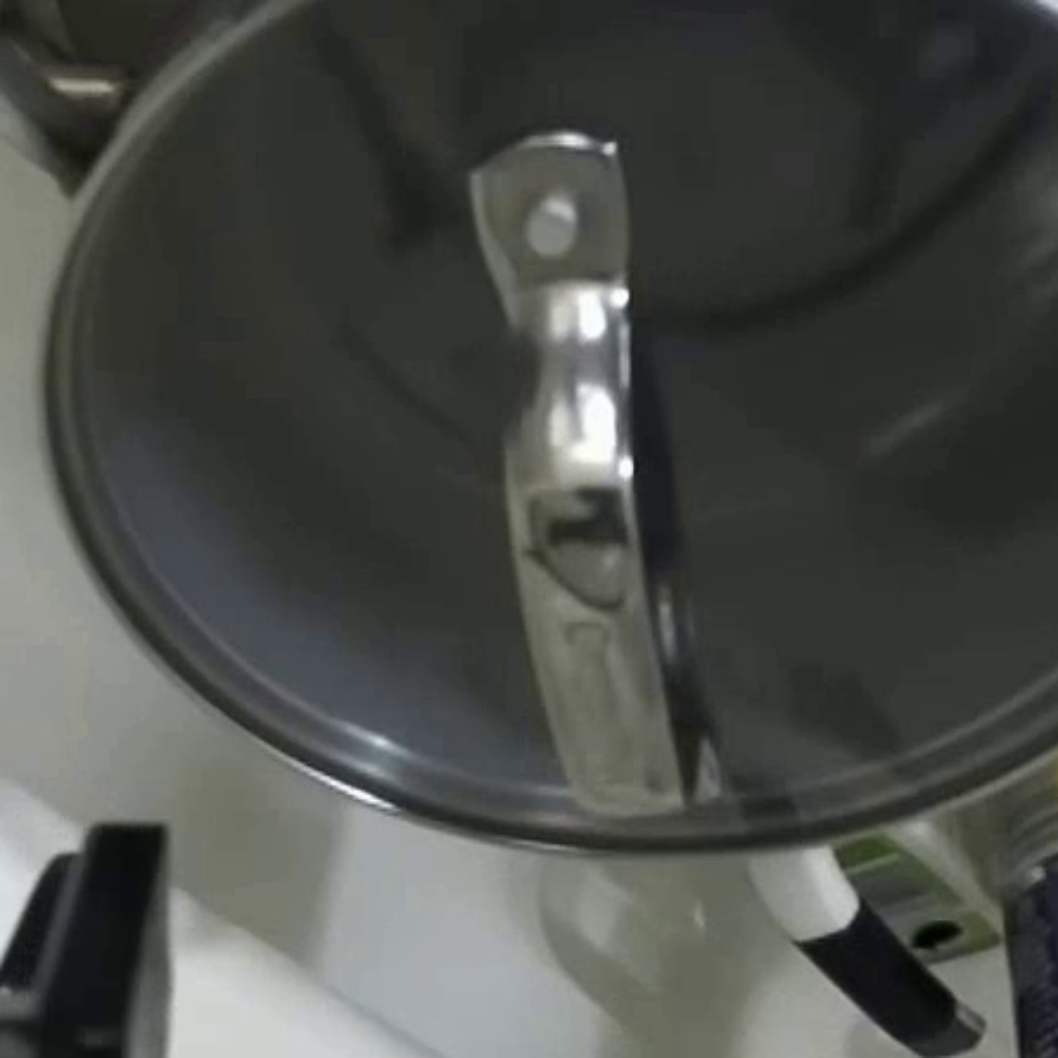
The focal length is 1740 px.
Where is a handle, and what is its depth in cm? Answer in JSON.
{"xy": [549, 195], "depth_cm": 20.3}
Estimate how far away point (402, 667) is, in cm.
27.2
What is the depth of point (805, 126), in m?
0.198
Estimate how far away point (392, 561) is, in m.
0.259
